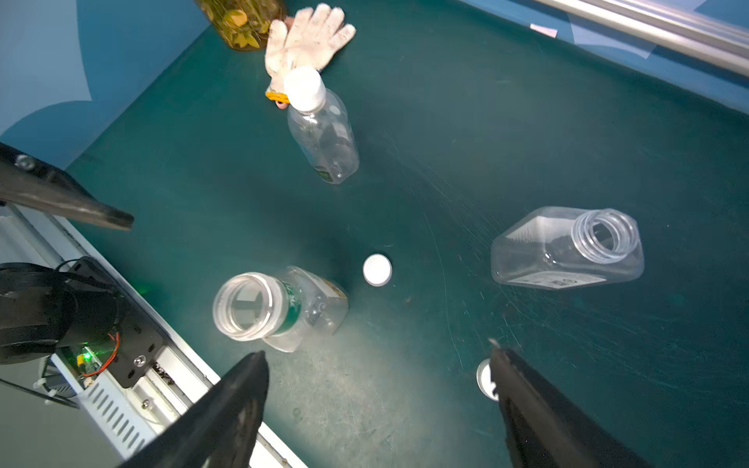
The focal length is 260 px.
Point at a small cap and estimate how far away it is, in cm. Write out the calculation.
Position in the image: (378, 268)
Edges: (362, 270), (391, 270)
Apparent span = 391 - 362 = 29 px
True span ≈ 4.0 cm
Depth = focal length · true span / apparent span = 260 · 4.0 / 29 = 35.9 cm
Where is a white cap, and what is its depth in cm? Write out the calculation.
Position in the image: (302, 82)
Edges: (287, 96), (321, 81)
Apparent span = √((321 - 287)² + (96 - 81)²) = 37 px
True span ≈ 3.9 cm
Depth = focal length · true span / apparent span = 260 · 3.9 / 37 = 27.4 cm
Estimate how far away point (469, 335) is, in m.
0.338
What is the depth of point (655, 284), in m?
0.343
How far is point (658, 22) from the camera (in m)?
0.378
